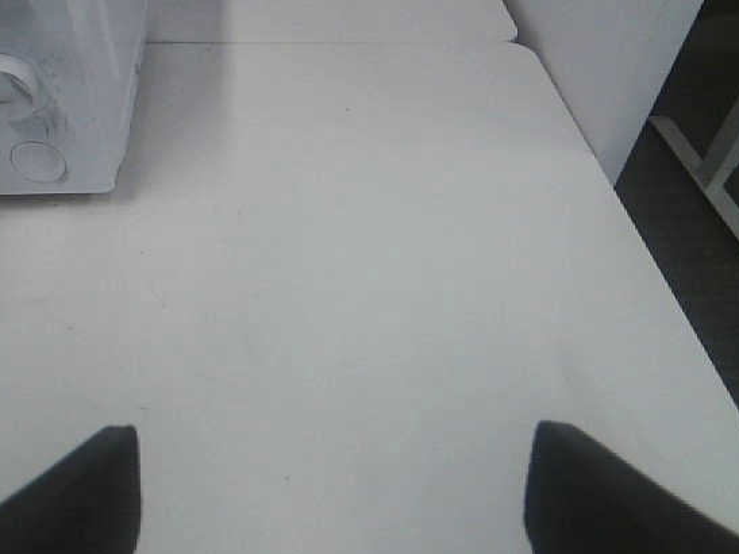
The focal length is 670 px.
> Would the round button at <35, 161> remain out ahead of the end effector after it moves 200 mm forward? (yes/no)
Yes.
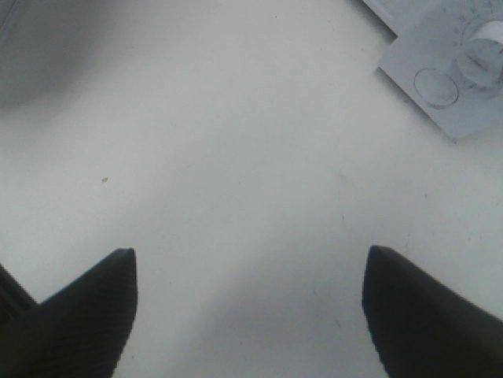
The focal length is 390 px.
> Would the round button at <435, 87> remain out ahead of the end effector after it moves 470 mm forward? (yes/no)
No.
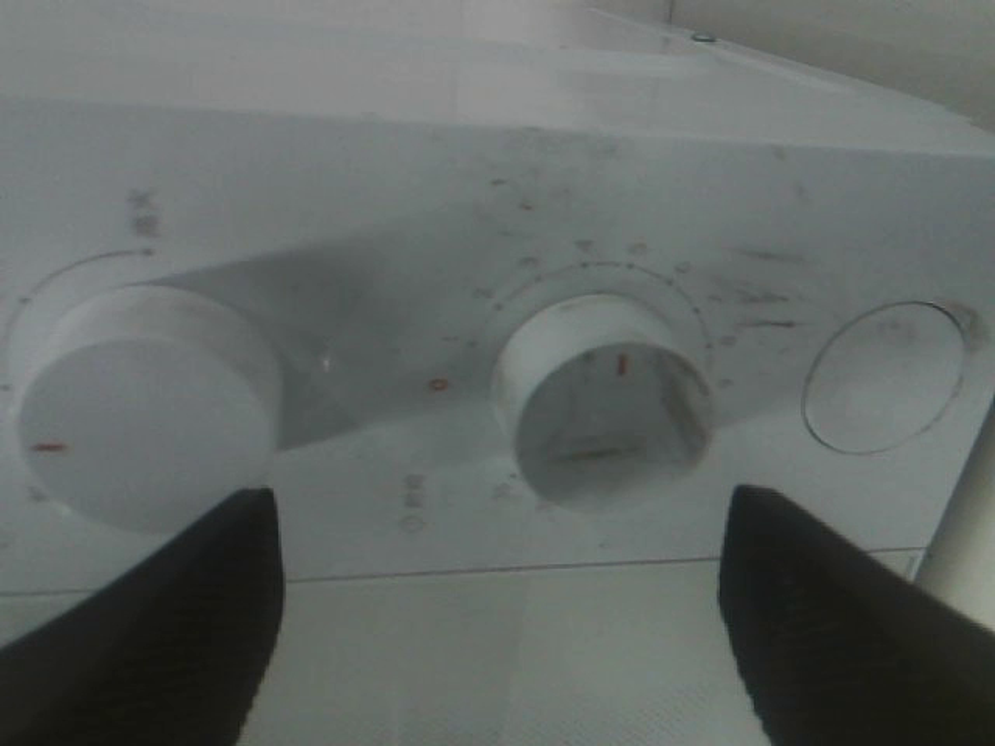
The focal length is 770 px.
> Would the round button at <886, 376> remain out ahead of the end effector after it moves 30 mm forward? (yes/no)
Yes.
